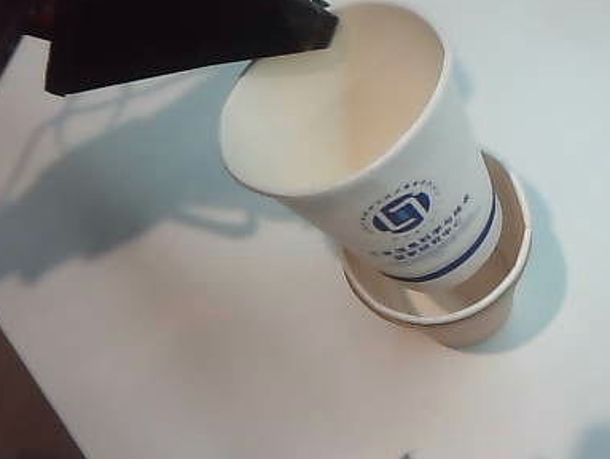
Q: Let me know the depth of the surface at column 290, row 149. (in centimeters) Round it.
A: Maybe 24 cm.
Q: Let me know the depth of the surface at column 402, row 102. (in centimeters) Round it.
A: Maybe 24 cm.
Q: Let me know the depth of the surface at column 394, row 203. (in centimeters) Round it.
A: Maybe 21 cm.
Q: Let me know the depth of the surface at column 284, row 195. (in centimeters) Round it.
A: Maybe 20 cm.
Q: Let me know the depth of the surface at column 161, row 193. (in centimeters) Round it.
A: Maybe 44 cm.
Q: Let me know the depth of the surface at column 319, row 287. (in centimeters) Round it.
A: Maybe 39 cm.
